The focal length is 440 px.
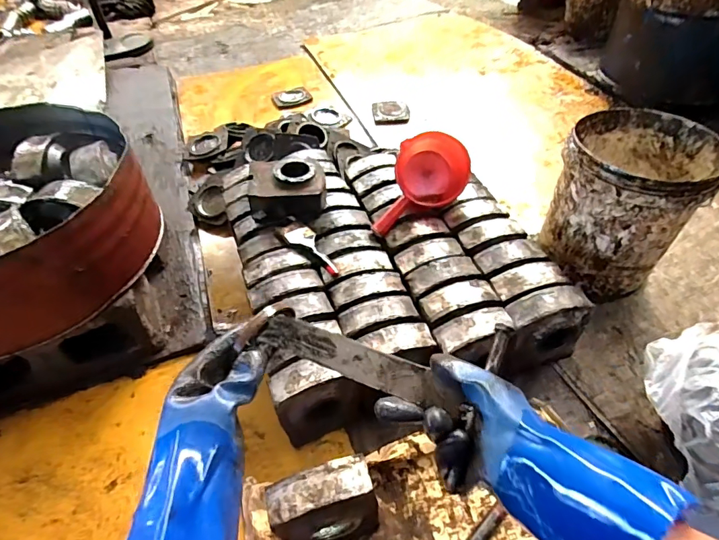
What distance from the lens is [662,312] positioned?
953 mm

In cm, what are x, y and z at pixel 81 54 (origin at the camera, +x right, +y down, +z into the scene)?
(-110.5, -85.7, 173.7)

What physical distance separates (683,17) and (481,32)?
31.59 inches

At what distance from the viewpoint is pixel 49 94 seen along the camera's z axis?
165.8 centimetres

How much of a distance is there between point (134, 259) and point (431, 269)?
1.920 ft

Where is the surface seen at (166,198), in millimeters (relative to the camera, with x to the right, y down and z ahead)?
(-568, -211, 1286)

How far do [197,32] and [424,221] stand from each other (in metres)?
1.901

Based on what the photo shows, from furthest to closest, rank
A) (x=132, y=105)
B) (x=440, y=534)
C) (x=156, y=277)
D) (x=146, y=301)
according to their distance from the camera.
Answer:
1. (x=132, y=105)
2. (x=156, y=277)
3. (x=146, y=301)
4. (x=440, y=534)

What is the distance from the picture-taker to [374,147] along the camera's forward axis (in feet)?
4.719

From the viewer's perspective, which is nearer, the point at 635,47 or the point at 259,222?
the point at 259,222

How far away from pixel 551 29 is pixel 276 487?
6.662 feet

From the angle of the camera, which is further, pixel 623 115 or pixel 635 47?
pixel 635 47

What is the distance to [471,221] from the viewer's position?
98.8cm

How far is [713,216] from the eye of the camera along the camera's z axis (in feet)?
3.581

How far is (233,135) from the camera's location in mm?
1410

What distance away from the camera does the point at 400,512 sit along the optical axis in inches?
29.52

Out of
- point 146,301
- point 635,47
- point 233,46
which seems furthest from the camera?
point 233,46

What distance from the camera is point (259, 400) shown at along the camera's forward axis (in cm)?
87.2

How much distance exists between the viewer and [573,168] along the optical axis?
34.83 inches

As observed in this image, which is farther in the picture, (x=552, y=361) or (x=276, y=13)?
(x=276, y=13)

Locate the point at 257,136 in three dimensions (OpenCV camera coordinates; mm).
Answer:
(-305, -398, 1302)

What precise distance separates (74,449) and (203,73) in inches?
59.76

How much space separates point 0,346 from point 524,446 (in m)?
0.850
